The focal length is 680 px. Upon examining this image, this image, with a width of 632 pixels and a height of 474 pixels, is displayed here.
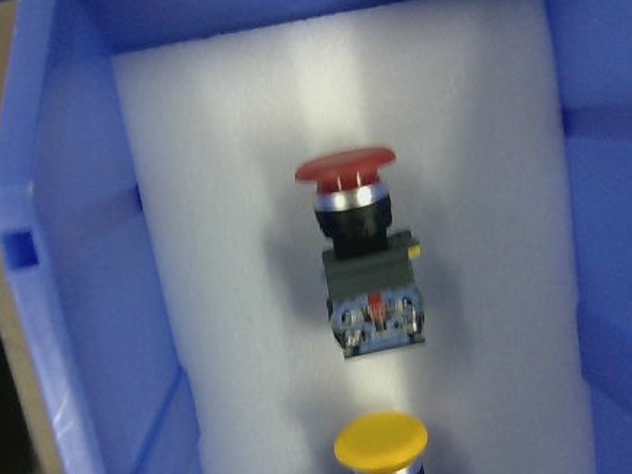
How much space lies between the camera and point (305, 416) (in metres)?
0.297

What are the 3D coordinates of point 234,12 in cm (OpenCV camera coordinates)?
(-3.1, -8.5, 25.9)

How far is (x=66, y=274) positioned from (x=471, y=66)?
178 mm

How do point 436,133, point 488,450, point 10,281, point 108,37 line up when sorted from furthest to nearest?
point 488,450 → point 436,133 → point 108,37 → point 10,281

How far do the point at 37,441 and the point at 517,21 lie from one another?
0.962ft

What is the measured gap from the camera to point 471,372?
0.296 meters

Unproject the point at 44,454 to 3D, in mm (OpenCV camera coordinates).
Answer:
(-137, 109, 330)

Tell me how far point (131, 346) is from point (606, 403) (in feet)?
0.635

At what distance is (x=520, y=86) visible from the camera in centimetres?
27.7

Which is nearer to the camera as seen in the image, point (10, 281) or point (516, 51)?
point (10, 281)

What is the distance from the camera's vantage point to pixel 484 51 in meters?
0.274

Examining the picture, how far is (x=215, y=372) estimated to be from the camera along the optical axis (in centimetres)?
29.2

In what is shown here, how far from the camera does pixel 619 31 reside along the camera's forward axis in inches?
8.92

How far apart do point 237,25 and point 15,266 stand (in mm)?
139

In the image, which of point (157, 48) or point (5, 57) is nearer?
point (157, 48)

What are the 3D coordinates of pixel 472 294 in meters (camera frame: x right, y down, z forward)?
(0.066, 0.024, 0.290)

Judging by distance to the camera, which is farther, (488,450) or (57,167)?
(488,450)

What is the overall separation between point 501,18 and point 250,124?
10.7cm

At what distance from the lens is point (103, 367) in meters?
0.199

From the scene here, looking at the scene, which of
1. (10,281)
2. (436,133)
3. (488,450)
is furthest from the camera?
(488,450)

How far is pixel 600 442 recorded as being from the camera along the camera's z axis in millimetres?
295

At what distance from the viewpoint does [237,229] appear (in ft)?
0.925

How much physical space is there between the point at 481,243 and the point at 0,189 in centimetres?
19.1
